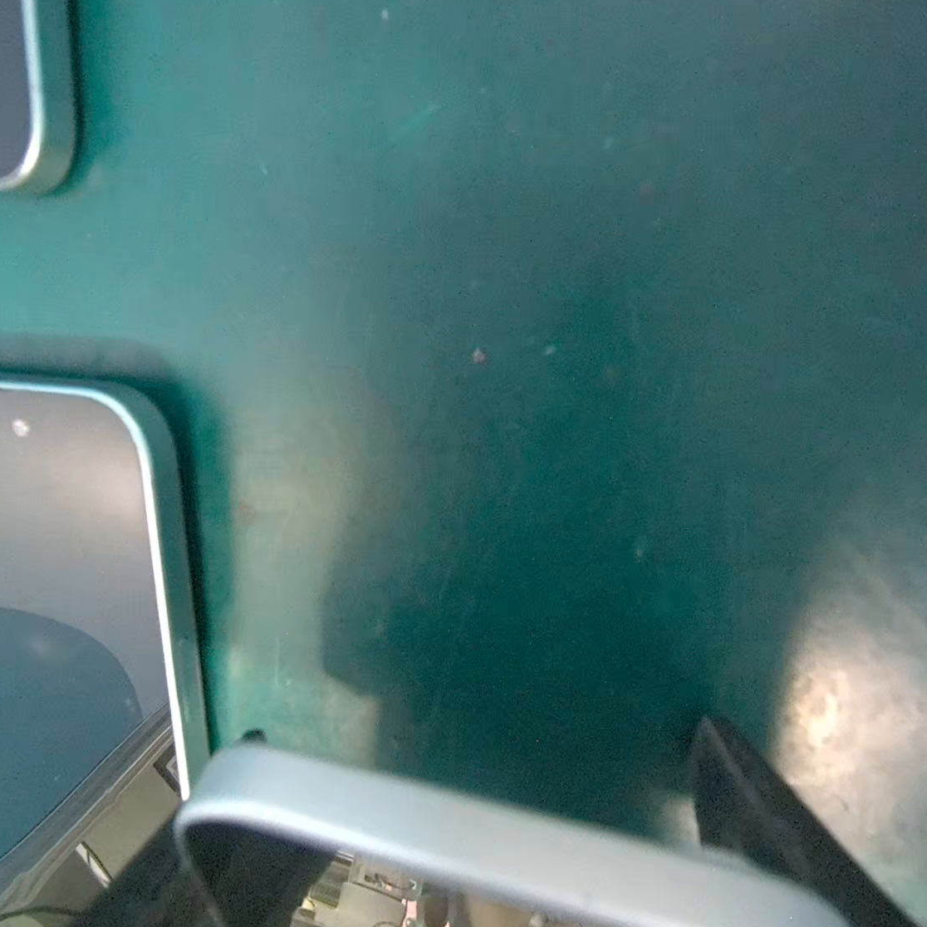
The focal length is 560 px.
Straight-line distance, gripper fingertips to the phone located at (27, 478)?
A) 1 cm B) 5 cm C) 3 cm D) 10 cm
D) 10 cm

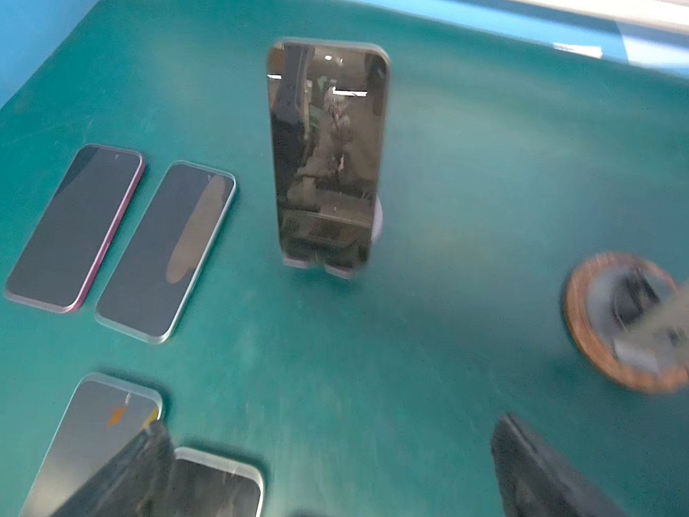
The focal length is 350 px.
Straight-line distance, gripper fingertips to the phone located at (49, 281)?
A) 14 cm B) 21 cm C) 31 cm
C) 31 cm

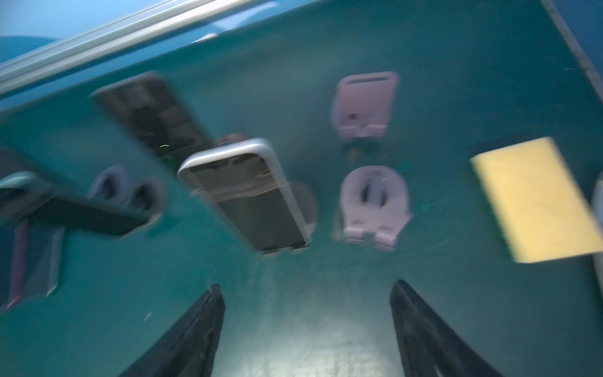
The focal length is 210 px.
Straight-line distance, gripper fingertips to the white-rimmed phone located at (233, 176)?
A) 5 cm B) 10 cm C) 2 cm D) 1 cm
B) 10 cm

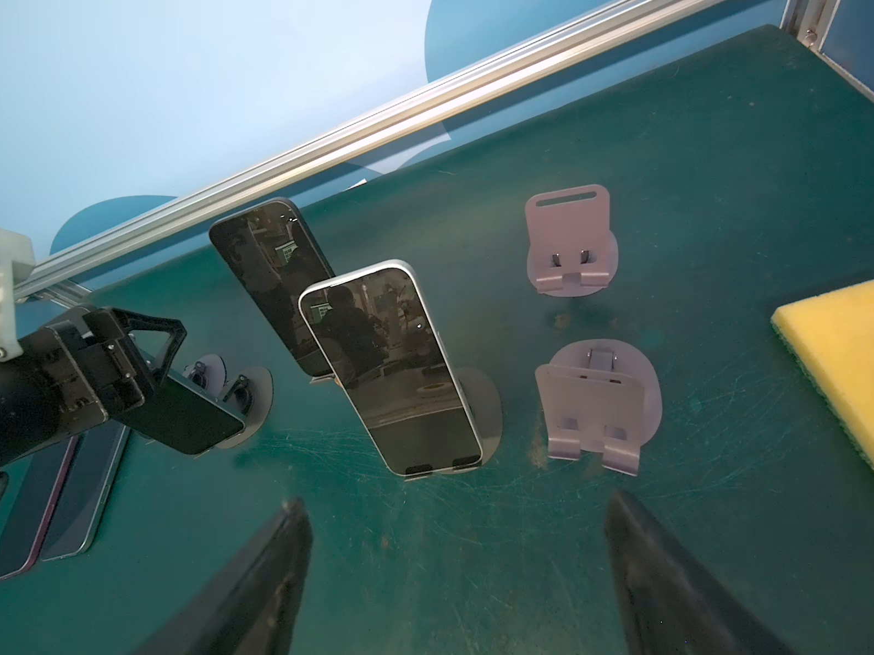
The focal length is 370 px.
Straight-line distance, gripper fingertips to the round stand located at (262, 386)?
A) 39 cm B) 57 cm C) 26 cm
A) 39 cm

